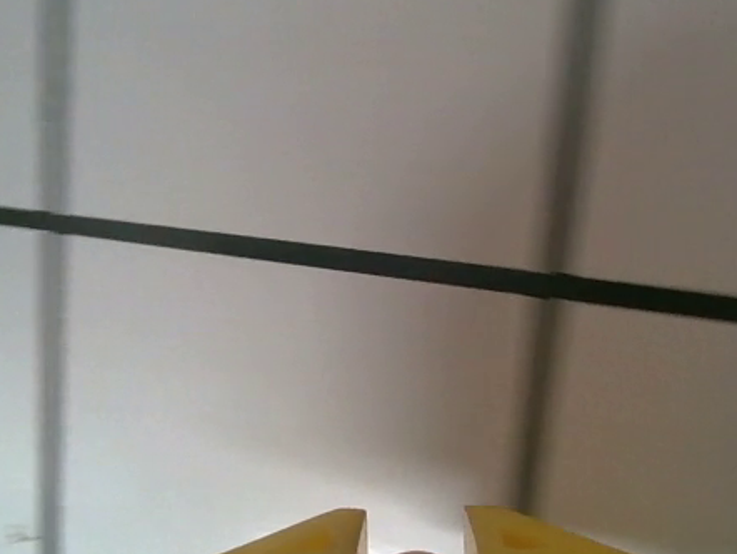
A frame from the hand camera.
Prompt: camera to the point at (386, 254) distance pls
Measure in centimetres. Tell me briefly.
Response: The camera sees the point at (386, 254) at a depth of 11.1 cm.

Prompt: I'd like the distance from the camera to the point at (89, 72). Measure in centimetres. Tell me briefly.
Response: The point at (89, 72) is at a depth of 13.1 cm.

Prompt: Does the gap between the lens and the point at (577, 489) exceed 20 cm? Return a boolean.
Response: false

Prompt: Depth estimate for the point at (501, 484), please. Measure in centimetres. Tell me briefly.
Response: Along the camera's viewing axis, the point at (501, 484) is 10.7 cm out.

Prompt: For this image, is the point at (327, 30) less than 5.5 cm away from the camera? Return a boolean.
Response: false

